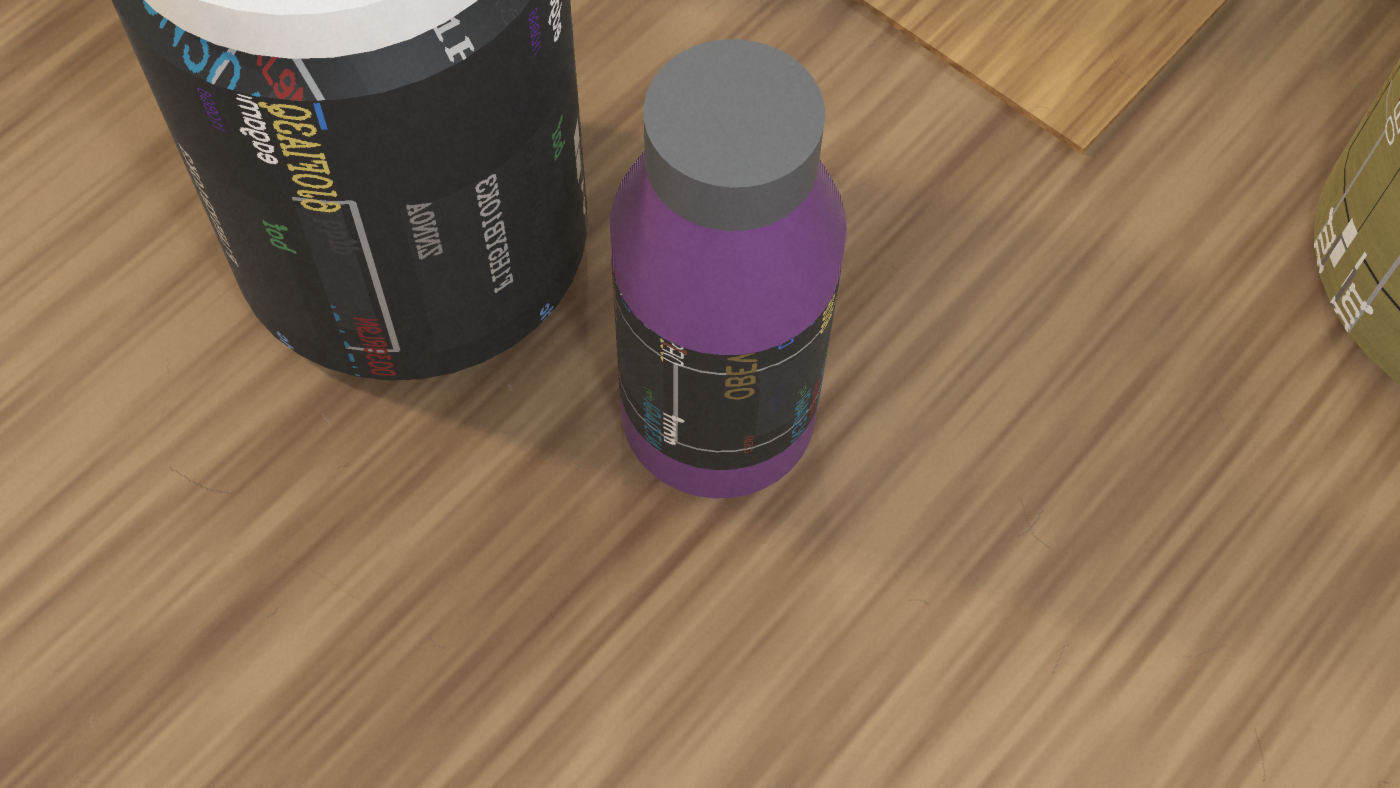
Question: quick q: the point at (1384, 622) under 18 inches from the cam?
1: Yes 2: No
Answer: 1

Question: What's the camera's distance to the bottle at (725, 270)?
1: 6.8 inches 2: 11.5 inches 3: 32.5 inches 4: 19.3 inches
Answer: 2

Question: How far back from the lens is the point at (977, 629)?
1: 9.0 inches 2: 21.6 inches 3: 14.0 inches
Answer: 3

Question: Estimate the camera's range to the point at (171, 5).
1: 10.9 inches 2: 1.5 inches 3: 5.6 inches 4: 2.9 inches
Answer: 1

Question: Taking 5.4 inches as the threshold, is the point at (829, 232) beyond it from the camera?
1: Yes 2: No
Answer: 1

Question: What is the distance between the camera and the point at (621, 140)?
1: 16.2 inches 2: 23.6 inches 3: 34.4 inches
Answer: 1

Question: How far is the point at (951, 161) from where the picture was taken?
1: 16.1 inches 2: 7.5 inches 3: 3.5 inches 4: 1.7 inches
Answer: 1

